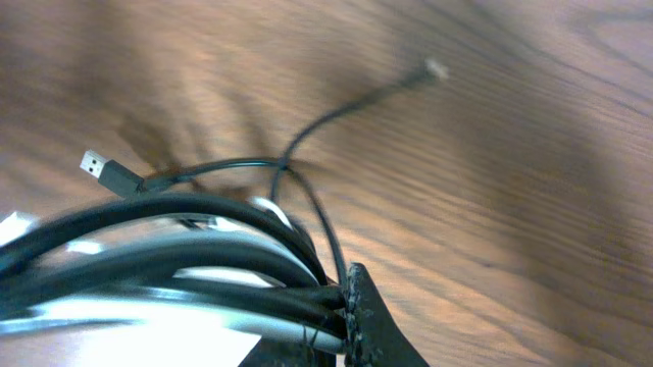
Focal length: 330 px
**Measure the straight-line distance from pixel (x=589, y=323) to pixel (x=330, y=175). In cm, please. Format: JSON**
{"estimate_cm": 21}

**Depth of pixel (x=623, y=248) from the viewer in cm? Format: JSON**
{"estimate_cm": 24}

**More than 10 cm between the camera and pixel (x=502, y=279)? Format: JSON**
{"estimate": true}

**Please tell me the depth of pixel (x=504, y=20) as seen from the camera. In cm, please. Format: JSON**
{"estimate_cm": 24}

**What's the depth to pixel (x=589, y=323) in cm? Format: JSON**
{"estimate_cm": 23}

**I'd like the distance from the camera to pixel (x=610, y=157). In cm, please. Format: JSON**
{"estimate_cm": 24}

